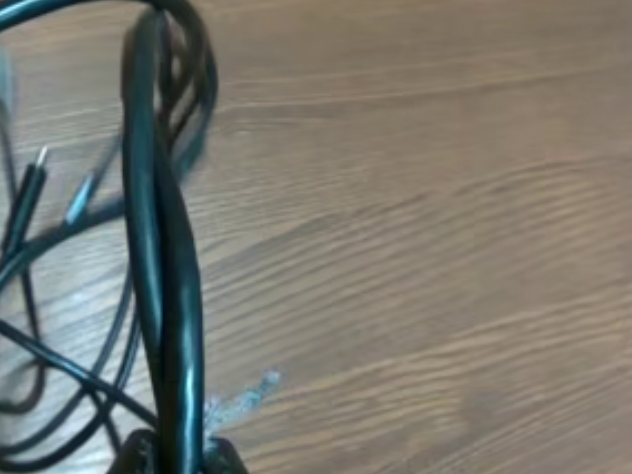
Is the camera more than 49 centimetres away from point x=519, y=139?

yes

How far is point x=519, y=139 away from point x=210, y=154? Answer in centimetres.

31.1 centimetres

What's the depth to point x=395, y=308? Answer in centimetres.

60.0 centimetres

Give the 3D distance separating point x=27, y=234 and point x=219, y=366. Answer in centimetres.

16.4 centimetres

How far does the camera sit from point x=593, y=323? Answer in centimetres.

69.2 centimetres

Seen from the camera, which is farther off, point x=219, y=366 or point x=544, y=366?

point x=544, y=366

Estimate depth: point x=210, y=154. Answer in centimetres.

55.9 centimetres

